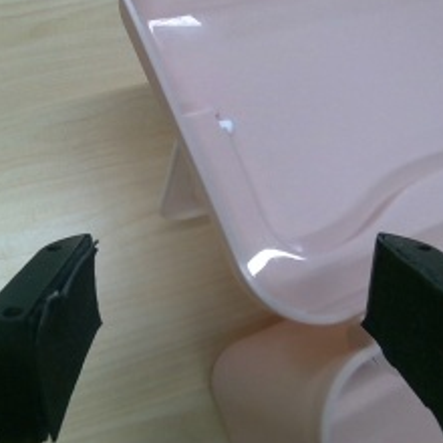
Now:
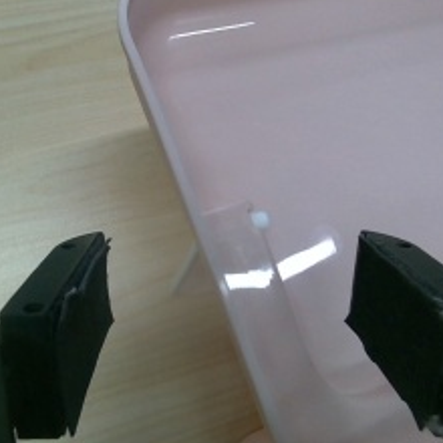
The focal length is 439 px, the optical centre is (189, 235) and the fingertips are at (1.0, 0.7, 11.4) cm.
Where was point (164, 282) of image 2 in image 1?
[153, 216]
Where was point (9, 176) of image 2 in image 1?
[17, 126]
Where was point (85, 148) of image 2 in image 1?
[83, 103]
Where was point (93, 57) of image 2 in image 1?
[88, 27]
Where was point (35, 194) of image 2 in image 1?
[40, 141]
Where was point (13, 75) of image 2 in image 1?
[19, 42]
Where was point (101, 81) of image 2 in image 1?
[96, 47]
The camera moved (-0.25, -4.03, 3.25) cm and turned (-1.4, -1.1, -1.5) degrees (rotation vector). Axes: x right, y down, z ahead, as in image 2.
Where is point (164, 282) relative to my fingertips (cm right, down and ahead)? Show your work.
In image 1: (153, 216)
Lens distortion: small
With the camera's turn undone = (153, 216) rotated by (1.4, 1.1, 1.5) degrees = (162, 204)
Disparity in y = 204 - 282 = -78 px
Pixels from centre = 204 - 235 = -31 px
Depth = (focal length * move down - pixels from centre * move ahead) / disparity = (439 * (-4.03) - (-31) * 3.25) / (-78) = (-1769.17 - (-100.75)) / (-78) = -1668.42 / (-78) = 21.4 cm
Right of the camera = (x - centre x) * depth / focal length = (164 - 189) * 21.4 / 439 = -1.2 cm
Down from the camera = (y - centre y) * depth / focal length = (282 - 235) * 21.4 / 439 = 2.3 cm
From the fingertips = (right, down, depth) - fingertips = (-1.2, 2.3, 21.4) - (1.0, 0.7, 11.4) = (-2.2, 1.6, 10.0) cm
Would closing now pinch that exact spot? no
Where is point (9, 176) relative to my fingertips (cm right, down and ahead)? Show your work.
In image 1: (17, 126)
Lens distortion: small
With the camera's turn undone = (17, 126) rotated by (1.4, 1.1, 1.5) degrees = (29, 111)
Disparity in y = 111 - 176 = -65 px
Pixels from centre = 111 - 235 = -124 px
Depth = (focal length * move down - pixels from centre * move ahead) / disparity = (439 * (-4.03) - (-124) * 3.25) / (-65) = (-1769.17 - (-403)) / (-65) = -1366.17 / (-65) = 21.0 cm
Right of the camera = (x - centre x) * depth / focal length = (9 - 189) * 21.0 / 439 = -8.6 cm
Down from the camera = (y - centre y) * depth / focal length = (176 - 235) * 21.0 / 439 = -2.8 cm
From the fingertips = (right, down, depth) - fingertips = (-8.6, -2.8, 21.0) - (1.0, 0.7, 11.4) = (-9.6, -3.5, 9.6) cm
Would closing now pinch that exact spot? no
